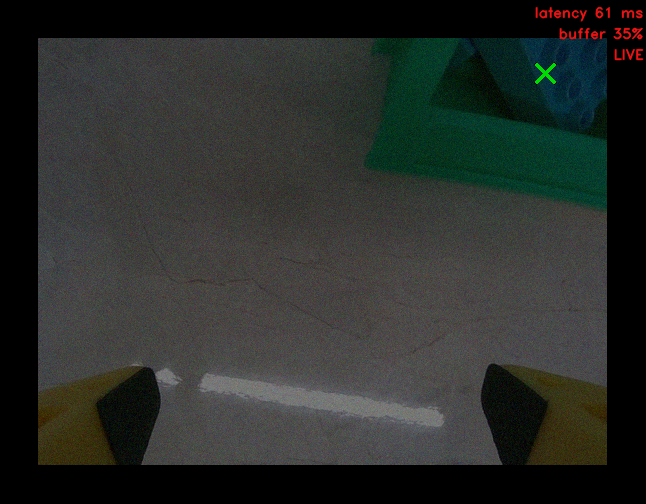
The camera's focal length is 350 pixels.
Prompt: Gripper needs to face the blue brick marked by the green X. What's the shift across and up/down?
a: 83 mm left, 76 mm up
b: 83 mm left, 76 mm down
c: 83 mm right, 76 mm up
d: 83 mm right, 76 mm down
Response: c: 83 mm right, 76 mm up

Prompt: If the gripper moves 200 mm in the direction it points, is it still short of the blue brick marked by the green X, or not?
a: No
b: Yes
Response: a: No

